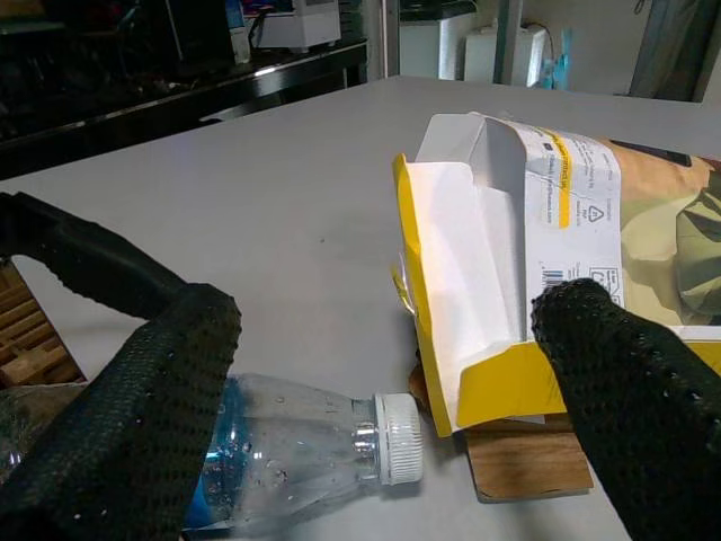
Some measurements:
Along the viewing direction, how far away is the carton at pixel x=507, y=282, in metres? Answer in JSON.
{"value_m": 0.15}

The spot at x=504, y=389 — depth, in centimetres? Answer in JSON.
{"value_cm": 15}

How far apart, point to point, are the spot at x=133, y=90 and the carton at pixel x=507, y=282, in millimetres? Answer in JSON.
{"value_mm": 1000}

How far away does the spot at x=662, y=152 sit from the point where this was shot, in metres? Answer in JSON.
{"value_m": 0.16}

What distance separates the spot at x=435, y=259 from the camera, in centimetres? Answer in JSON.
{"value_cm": 15}

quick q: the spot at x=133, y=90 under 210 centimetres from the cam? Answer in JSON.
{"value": true}

